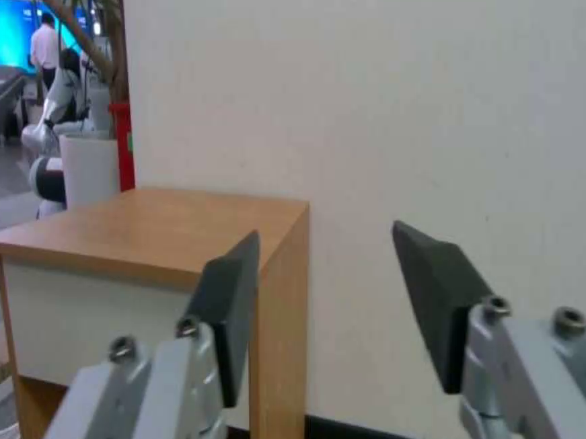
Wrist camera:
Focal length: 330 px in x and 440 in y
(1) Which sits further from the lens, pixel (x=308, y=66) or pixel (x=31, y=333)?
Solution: pixel (x=308, y=66)
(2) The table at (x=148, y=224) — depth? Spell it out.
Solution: twenty-one inches
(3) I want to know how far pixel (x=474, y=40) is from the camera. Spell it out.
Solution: twenty-two inches
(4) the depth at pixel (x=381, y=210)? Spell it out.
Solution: twenty-six inches
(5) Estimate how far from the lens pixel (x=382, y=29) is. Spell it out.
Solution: twenty-three inches
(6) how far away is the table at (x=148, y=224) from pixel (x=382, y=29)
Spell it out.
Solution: nineteen inches
